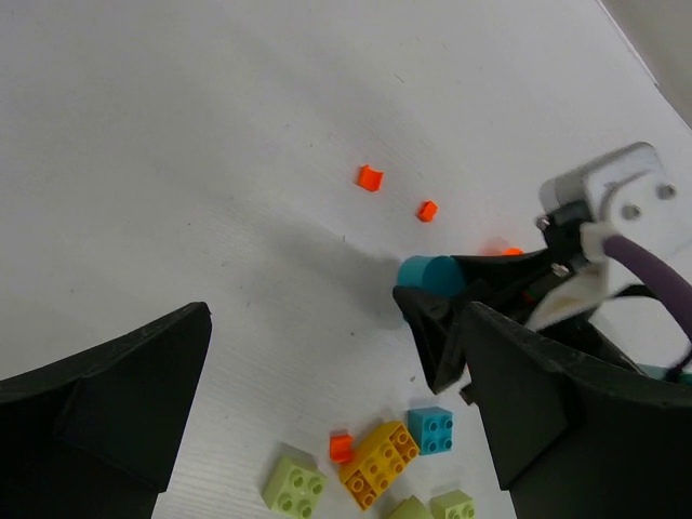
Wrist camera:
The lateral correction needed for the yellow-orange brick near x=385, y=453 is to the right.
To be in line with the rounded teal plastic lego brick near x=436, y=275, the fingertips should slide 6.7 centimeters right.
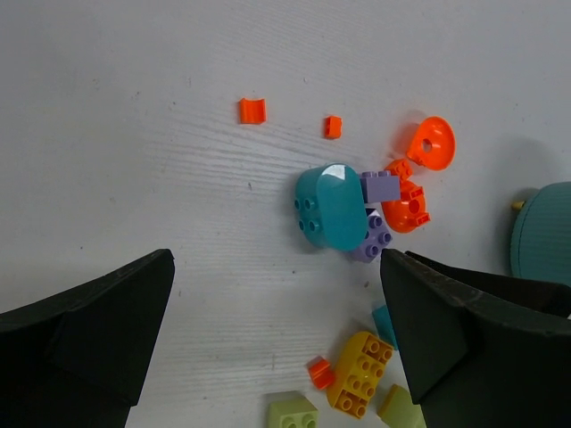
The lateral correction needed for the rounded teal plastic lego brick near x=330, y=204 is to the right.
To be in line with the lilac brick near x=381, y=186, the fingertips should slide 7.6 centimeters right.
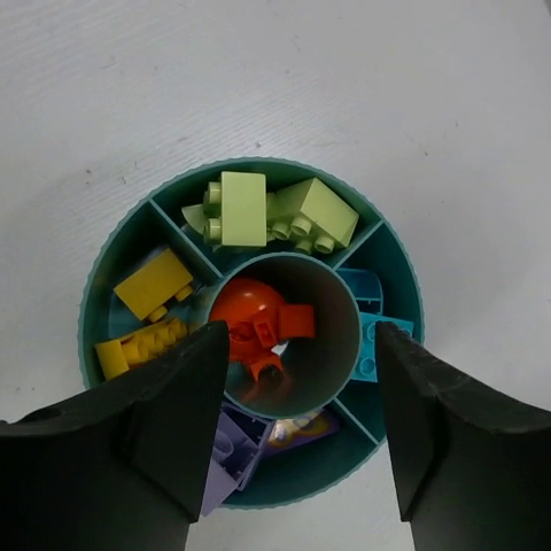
The lateral correction needed for the orange lego near x=164, y=278 is to the left.
To be in line with the small orange plastic brick near x=296, y=321, the fingertips should slide 0.4 centimeters left.
